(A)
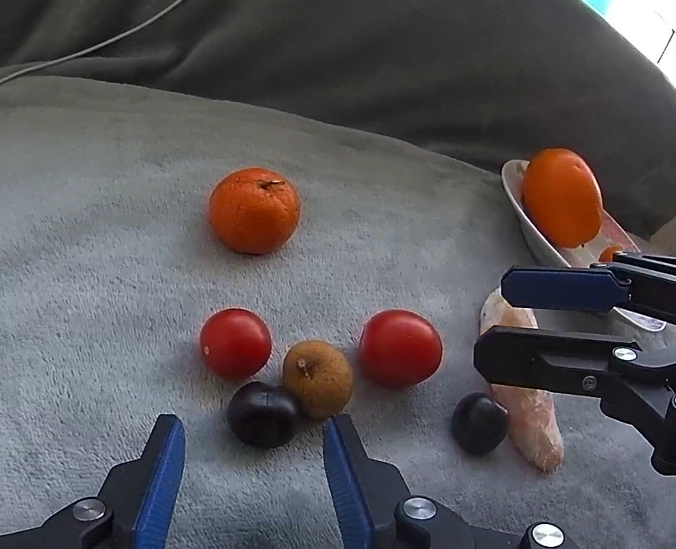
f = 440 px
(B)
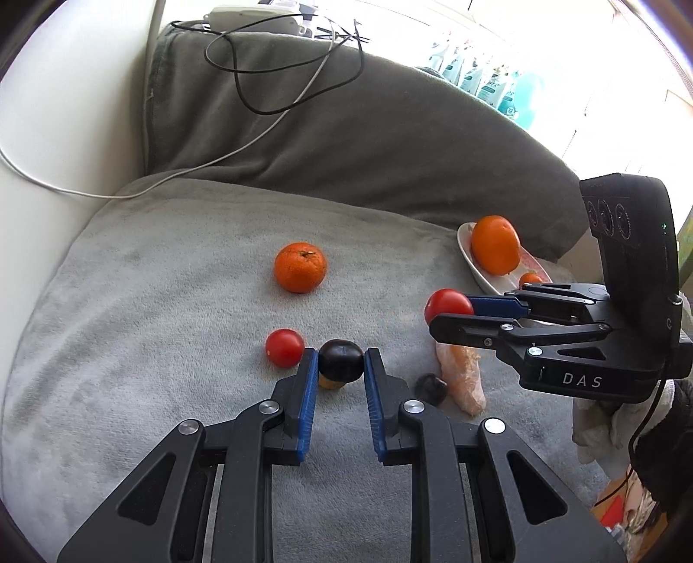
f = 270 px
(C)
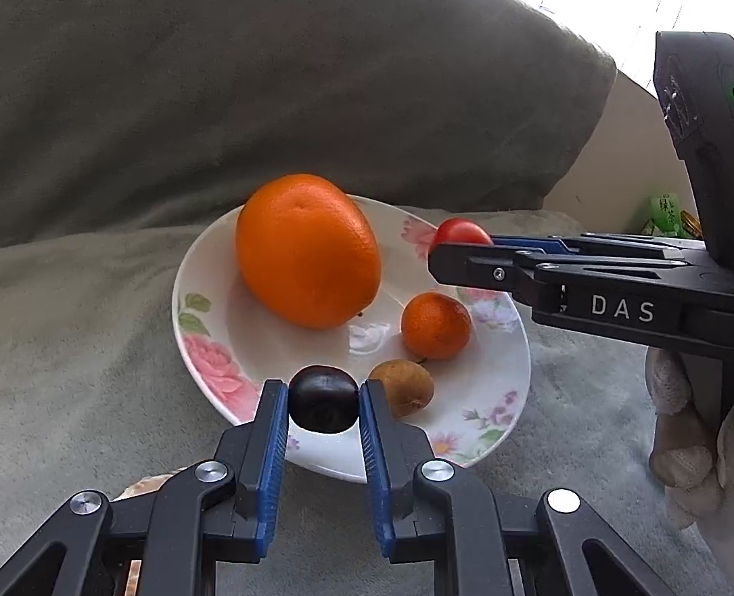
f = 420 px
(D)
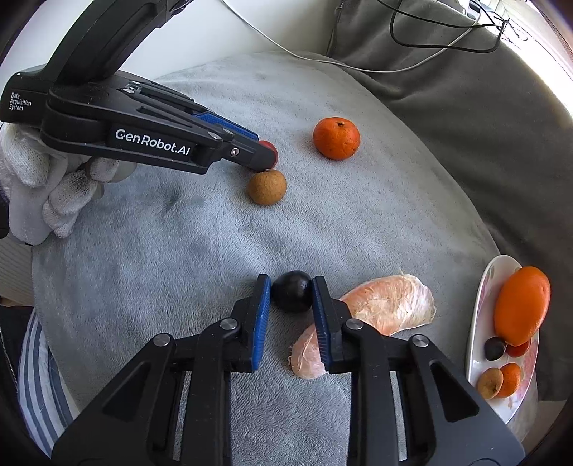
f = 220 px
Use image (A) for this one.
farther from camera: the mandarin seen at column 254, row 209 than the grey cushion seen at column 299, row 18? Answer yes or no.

no

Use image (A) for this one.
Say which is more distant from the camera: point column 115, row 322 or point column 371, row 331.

point column 371, row 331

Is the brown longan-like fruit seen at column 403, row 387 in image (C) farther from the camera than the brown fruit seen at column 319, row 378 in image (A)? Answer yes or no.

yes

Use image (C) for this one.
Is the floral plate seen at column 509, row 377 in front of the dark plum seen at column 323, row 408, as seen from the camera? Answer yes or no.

no

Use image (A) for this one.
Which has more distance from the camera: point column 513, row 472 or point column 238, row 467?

point column 513, row 472

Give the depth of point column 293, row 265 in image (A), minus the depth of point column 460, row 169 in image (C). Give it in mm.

-150 millimetres

